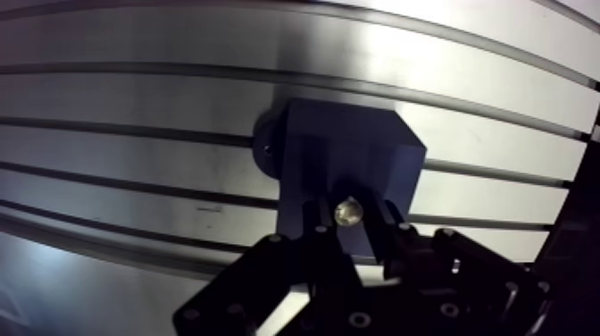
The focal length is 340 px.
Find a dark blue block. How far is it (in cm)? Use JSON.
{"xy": [353, 145], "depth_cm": 16.9}
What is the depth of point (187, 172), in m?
0.259
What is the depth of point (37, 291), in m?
0.331
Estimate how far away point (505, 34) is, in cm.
19.8
